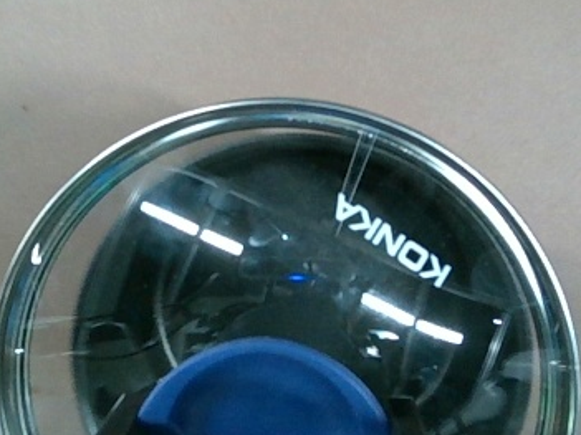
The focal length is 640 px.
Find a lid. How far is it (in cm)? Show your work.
Position in the image: (315, 227)
Edge pixels: (7, 278), (568, 314)
Size in the image = √((568 - 7)² + (314 - 278)²) = 562 px
Real size ≈ 16.6 cm
Distance = focal length × real size / size in the image = 640 × 16.6 / 562 = 18.9 cm
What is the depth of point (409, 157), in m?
0.19
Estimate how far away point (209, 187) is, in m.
0.20
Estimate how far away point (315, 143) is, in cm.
19.1
